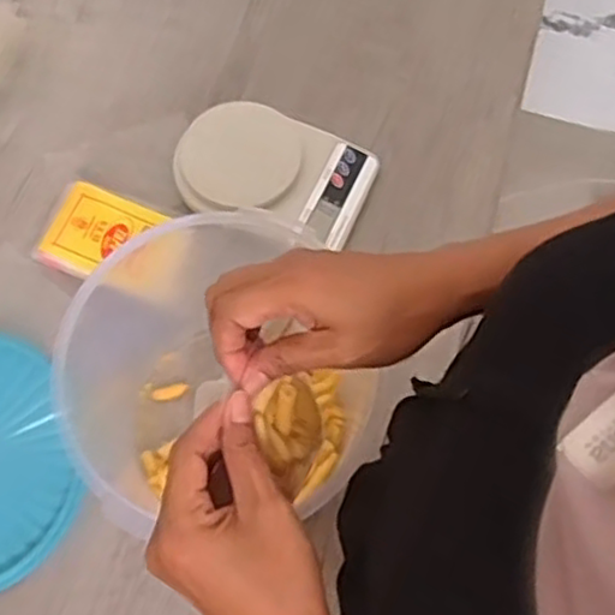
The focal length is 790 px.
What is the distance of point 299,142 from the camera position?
0.749m

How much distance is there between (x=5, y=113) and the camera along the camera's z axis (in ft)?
2.488

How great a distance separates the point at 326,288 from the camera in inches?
15.98

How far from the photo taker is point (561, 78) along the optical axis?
141.1 cm

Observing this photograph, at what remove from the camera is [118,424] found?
2.277ft

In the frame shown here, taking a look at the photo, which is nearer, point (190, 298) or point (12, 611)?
point (12, 611)

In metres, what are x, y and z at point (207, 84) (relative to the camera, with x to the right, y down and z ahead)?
(-0.103, -0.228, 0.786)

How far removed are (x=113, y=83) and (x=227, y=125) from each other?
0.459ft

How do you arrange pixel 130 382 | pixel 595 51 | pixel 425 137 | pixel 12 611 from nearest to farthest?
pixel 12 611 → pixel 130 382 → pixel 425 137 → pixel 595 51

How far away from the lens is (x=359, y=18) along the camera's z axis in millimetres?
817

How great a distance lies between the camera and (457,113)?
31.85 inches

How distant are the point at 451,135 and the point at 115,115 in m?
0.343

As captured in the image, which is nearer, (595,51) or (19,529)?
(19,529)

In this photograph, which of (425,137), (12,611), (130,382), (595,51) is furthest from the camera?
(595,51)

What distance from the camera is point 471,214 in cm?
80.6

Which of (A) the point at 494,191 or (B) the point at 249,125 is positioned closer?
(B) the point at 249,125

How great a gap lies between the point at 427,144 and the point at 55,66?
394 millimetres

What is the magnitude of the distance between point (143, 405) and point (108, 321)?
0.081 m

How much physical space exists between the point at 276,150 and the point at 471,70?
0.790ft

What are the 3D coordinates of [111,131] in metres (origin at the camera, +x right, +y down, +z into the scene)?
(-0.199, -0.178, 0.778)

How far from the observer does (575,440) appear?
0.257 meters

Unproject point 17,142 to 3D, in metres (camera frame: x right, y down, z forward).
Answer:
(-0.288, -0.164, 0.757)

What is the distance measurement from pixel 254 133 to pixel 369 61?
16.2 centimetres
